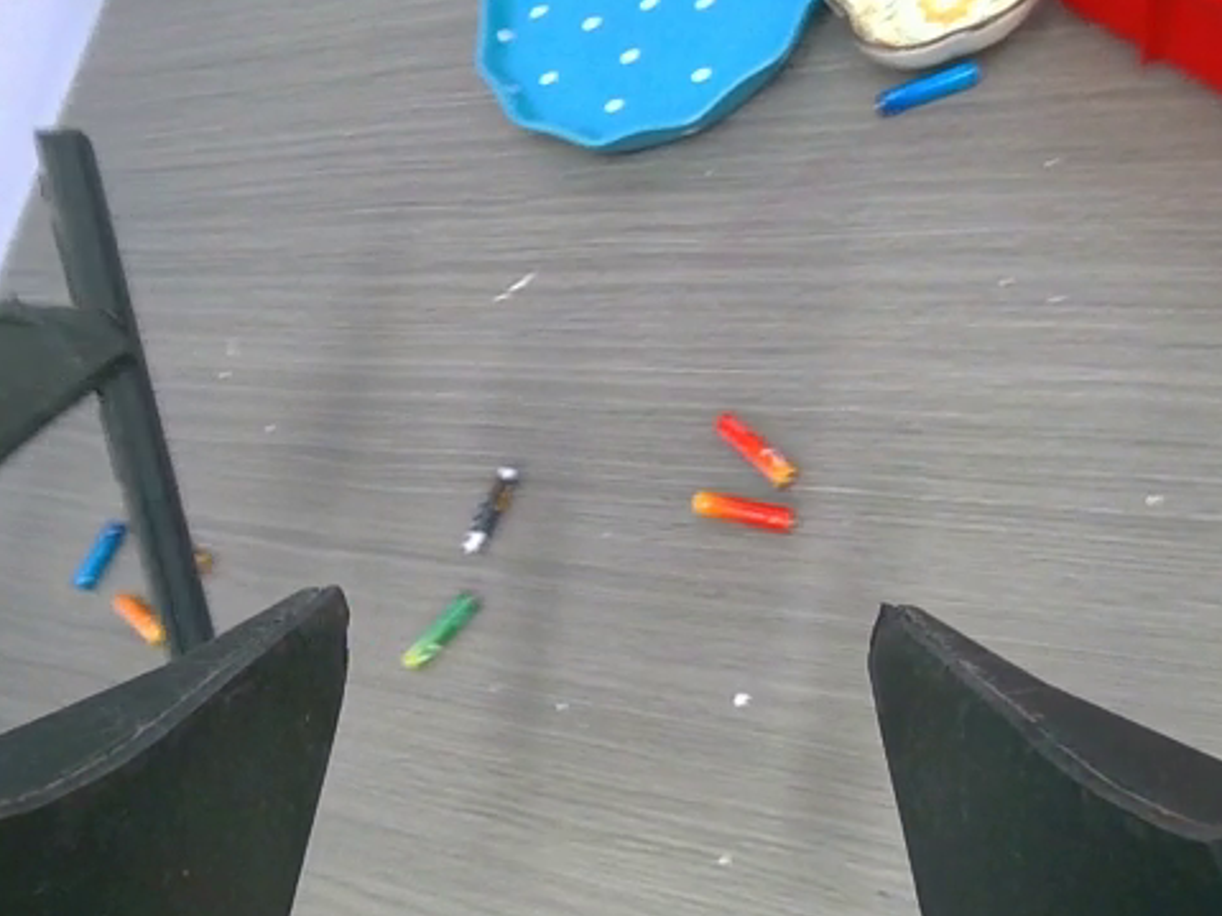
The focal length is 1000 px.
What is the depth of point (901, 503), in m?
0.401
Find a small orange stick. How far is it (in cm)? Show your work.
Location: (730, 427)
Endpoints: (720, 416), (789, 481)
Apparent span = √((789 − 720)² + (481 − 416)²) = 95 px
Physical span ≈ 4.2 cm
Depth = focal length × physical span / apparent span = 1000 × 4.2 / 95 = 44.2 cm
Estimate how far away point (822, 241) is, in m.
0.450
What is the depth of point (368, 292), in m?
0.549
